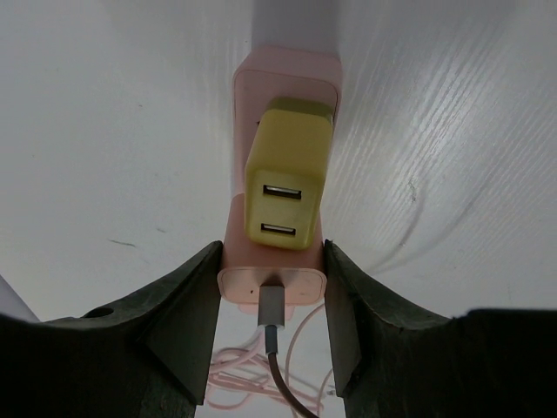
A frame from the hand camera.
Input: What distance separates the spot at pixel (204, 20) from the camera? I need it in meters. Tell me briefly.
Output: The camera is 0.144 m from the spot at pixel (204, 20).
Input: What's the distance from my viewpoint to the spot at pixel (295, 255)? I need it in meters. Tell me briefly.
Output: About 0.127 m.
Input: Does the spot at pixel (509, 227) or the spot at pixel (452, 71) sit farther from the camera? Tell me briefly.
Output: I'd go with the spot at pixel (509, 227).
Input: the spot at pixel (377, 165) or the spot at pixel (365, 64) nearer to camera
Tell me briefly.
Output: the spot at pixel (365, 64)
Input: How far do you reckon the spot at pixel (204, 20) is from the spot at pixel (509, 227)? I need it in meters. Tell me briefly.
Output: ~0.194 m
